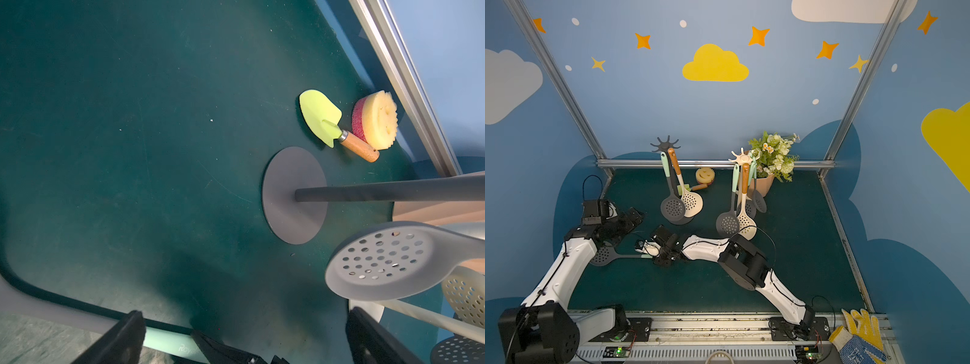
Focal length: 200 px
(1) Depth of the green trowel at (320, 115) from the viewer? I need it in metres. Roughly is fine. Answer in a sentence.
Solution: It's 0.34 m away.
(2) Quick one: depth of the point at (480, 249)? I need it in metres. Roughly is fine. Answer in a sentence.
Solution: It's roughly 0.14 m from the lens.
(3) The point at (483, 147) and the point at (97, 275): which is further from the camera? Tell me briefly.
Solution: the point at (483, 147)
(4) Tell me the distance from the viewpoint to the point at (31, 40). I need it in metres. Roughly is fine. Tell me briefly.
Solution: Around 0.17 m.
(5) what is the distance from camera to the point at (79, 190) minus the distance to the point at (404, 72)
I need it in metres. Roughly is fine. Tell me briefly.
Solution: Estimated -0.17 m.
